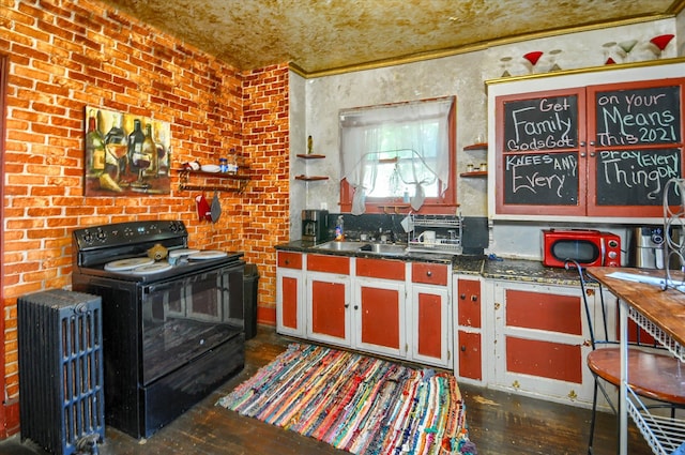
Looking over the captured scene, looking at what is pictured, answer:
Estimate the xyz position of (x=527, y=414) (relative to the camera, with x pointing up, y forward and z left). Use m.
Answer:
(-1.19, 2.11, -1.17)

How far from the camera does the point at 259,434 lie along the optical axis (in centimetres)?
196

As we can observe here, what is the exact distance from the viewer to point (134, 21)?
8.46ft

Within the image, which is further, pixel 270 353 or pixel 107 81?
pixel 270 353

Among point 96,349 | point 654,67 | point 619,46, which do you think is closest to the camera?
point 96,349

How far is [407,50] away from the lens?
126 inches

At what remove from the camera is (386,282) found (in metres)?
2.80

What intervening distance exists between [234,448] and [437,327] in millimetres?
1614

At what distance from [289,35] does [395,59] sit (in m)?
1.08

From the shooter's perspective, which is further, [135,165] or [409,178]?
[409,178]

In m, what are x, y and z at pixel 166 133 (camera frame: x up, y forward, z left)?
(0.81, 2.84, 1.51)

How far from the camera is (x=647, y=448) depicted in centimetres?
183

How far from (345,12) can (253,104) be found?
156cm

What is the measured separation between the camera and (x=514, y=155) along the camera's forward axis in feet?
8.37

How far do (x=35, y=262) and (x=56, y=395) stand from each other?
83cm

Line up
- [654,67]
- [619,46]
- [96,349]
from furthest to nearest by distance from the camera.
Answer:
[619,46] > [654,67] > [96,349]

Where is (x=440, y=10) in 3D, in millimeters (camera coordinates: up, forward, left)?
(1628, 2488, -734)

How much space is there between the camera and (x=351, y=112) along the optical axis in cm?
357

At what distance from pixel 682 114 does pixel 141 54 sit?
389 cm

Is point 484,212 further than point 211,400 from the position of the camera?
Yes

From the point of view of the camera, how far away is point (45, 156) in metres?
2.07

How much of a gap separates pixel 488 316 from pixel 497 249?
0.80 meters

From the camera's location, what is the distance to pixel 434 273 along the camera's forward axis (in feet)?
8.61
